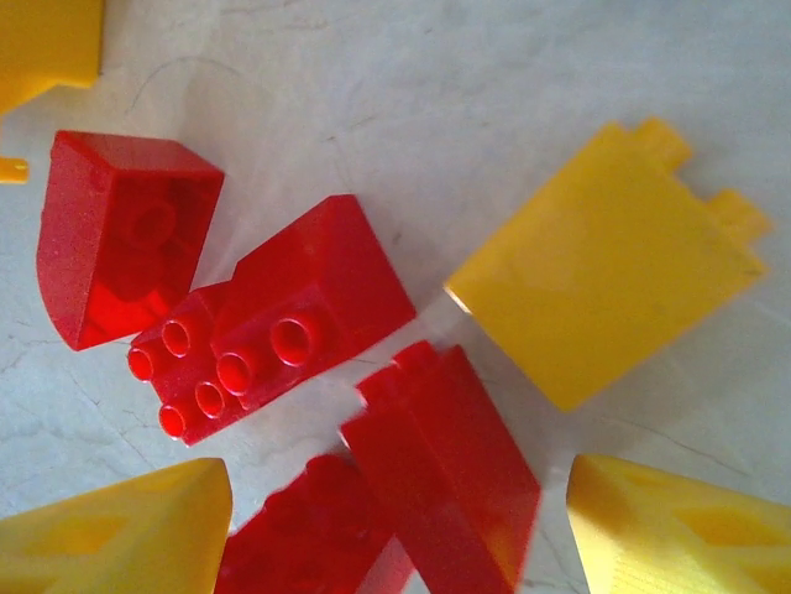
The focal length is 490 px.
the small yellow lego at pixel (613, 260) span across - 1.5 in
